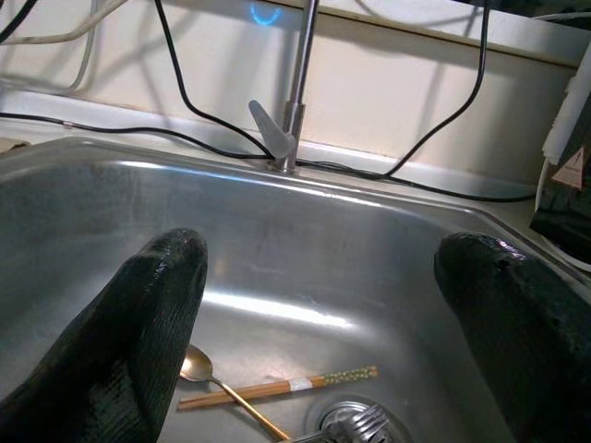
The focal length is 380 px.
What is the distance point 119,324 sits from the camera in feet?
0.199

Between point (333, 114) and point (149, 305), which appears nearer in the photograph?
point (149, 305)

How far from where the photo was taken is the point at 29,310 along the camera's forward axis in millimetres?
367

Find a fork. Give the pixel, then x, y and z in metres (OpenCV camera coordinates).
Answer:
(356, 425), at (0.064, 0.218, 0.385)

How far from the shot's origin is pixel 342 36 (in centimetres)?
49.8

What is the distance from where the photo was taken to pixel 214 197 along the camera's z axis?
0.465 meters

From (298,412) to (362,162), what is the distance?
341 millimetres

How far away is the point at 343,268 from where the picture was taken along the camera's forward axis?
49.2 cm

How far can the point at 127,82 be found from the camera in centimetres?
52.7

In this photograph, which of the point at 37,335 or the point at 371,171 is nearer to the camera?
the point at 37,335

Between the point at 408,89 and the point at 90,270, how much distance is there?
475mm

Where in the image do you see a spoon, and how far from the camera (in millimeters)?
(196,365), 395 millimeters

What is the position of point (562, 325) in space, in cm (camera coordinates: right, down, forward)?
(4.4, 1.8, 6.1)

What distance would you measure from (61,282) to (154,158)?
173 mm

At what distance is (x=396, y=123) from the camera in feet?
1.787

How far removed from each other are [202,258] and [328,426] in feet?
1.156

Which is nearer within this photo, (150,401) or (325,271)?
(150,401)

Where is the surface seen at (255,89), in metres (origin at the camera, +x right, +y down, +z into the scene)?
(-0.056, -0.175, 0.528)

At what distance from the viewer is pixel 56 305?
399 millimetres
